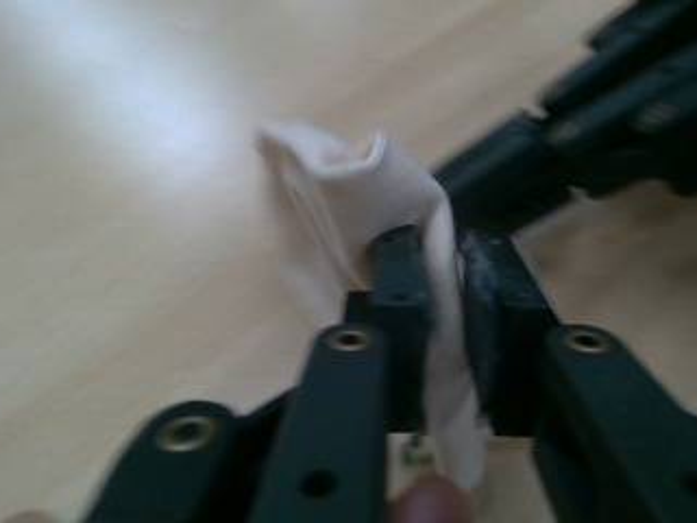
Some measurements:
<question>What's the distance from my viewpoint to point <18, 280>, in m? Number only.</question>
<answer>0.164</answer>
<question>What distance separates the cloth located at <356, 190> from the camera, in m? Number only.</question>
<answer>0.097</answer>
<question>how far away is point <144, 142> from the camera in this shot
(Unit: m) Number only.</question>
<answer>0.196</answer>
<question>How far does the camera sit from point <482, 70>, in m? Number only.</question>
<answer>0.202</answer>
